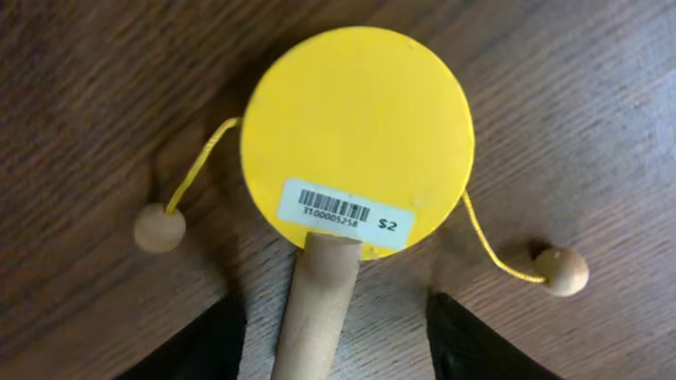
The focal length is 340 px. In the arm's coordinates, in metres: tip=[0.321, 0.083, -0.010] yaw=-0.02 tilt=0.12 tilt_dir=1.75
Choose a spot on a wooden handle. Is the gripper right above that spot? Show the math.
Wooden handle: at (316, 306)
Spot straight below the gripper: (335, 312)
Error right in the picture ~ -0.004 m
Error up in the picture ~ 0.010 m
Picture right, in the arm's axes = (cos(yaw), sin(yaw)) = (cos(-0.02), sin(-0.02)) = (1.000, -0.020)
Picture up, in the arm's axes = (-sin(yaw), cos(yaw)) = (0.020, 1.000)
Move = error right * picture right + error up * picture up = -0.004 * (1.000, -0.020) + 0.010 * (0.020, 1.000) = (-0.004, 0.010) m
Target = tip + move = (0.321, 0.083) + (-0.004, 0.010) = (0.317, 0.093) m
Length of the move = sqrt((-0.004)**2 + 0.010**2) = 0.011 m
Lined up (within 0.02 m)? 0.011 < 0.02, so yes
